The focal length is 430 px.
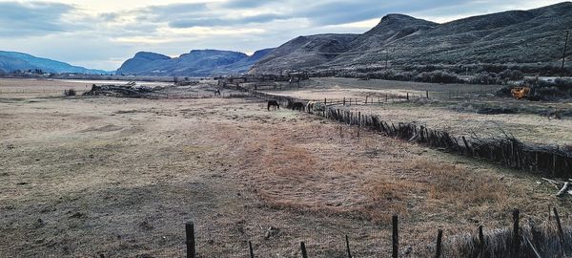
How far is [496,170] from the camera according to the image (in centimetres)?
1455

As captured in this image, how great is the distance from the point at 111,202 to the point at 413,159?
10.9m

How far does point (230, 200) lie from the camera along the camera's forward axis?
11812mm

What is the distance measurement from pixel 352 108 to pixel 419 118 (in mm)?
7913

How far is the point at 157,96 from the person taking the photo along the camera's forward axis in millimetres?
54188

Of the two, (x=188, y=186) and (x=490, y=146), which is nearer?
(x=188, y=186)

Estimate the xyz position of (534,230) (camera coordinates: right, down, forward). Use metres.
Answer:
(4.36, 1.78, 7.50)

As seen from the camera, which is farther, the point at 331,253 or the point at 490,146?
the point at 490,146

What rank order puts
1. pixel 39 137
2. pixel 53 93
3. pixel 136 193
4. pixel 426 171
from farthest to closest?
pixel 53 93 → pixel 39 137 → pixel 426 171 → pixel 136 193

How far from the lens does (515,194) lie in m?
12.1

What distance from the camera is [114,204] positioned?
1133 centimetres

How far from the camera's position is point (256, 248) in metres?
8.84

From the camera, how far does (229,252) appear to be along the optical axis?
863 cm

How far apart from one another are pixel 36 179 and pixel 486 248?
13073mm

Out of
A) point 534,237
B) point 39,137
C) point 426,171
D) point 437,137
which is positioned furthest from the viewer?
point 39,137

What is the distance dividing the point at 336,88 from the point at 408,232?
49587mm

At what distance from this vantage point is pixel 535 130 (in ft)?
69.8

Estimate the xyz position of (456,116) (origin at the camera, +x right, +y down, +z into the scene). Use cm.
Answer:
(1098, -83, 2755)

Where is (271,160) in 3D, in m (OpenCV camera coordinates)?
(-0.58, 1.21, 16.72)

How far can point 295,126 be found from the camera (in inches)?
1027

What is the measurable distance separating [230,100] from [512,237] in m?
41.4

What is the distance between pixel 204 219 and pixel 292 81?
60.0 metres

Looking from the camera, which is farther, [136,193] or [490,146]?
[490,146]
